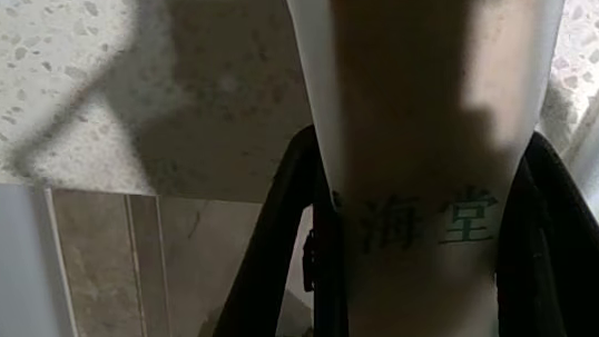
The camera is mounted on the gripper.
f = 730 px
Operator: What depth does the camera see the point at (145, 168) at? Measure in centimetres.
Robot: 25.5 cm
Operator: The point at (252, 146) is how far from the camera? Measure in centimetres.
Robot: 24.4 cm
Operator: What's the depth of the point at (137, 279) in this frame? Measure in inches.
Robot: 24.7 in
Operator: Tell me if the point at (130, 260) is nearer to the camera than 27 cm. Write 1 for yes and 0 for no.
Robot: 0
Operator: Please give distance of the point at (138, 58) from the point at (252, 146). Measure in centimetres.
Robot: 4.6 cm
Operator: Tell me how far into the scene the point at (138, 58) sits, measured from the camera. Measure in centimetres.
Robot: 23.4 cm
